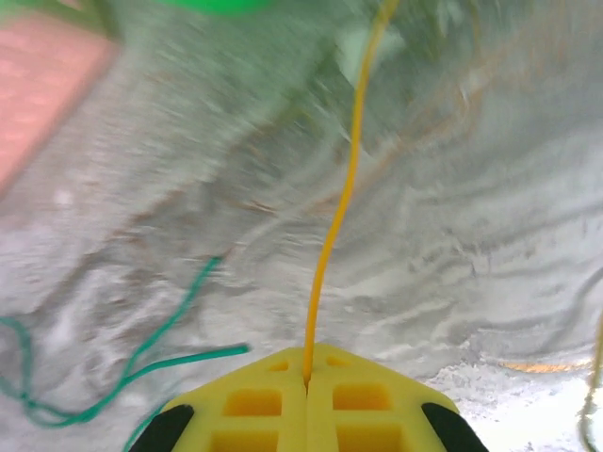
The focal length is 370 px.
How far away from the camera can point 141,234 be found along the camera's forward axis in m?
0.178

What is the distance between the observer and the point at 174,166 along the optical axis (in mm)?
165

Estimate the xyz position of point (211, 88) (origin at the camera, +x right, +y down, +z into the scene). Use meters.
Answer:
(-0.038, -0.057, 0.152)

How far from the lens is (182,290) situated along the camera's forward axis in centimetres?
16.9

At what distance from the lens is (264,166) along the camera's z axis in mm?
144

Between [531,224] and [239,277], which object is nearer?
[531,224]

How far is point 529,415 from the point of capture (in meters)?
0.110

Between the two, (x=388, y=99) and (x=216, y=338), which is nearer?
(x=388, y=99)

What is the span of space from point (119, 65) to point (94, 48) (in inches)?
0.48

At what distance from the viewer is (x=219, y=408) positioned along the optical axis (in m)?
0.065

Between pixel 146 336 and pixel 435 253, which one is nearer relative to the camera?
pixel 435 253

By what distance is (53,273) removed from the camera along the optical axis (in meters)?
0.214

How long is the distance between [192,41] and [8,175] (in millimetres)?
152

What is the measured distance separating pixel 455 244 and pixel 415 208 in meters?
0.017

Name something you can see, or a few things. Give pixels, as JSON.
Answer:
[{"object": "yellow cable", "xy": [348, 188]}]

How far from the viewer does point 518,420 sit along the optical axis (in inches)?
4.40

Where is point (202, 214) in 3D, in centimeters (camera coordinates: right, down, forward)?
(-4.4, -0.5, 16.0)

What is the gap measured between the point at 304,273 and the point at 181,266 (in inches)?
2.48
